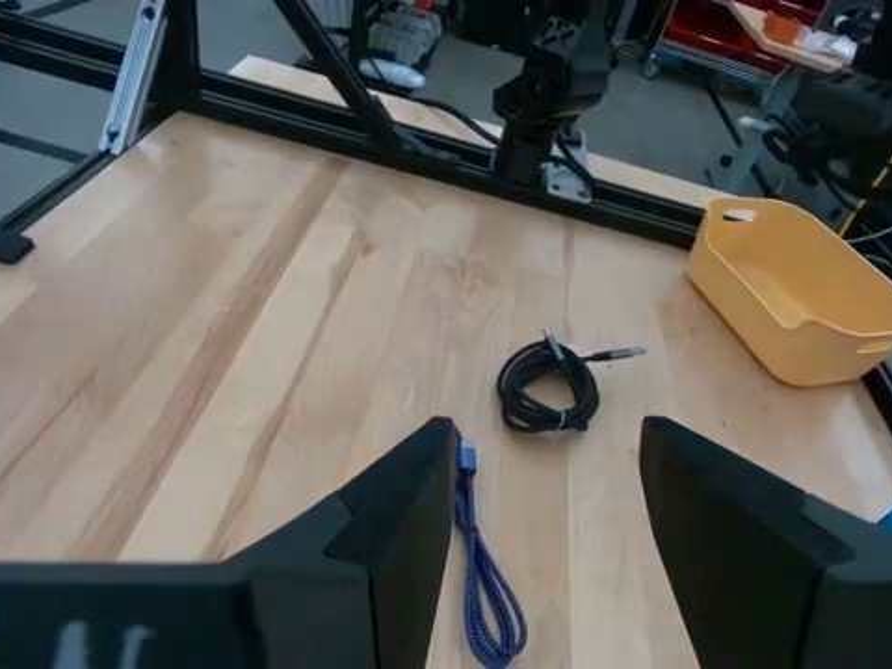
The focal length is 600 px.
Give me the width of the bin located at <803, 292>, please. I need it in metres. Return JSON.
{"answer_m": 0.198}
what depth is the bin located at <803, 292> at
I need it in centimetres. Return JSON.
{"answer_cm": 61.5}
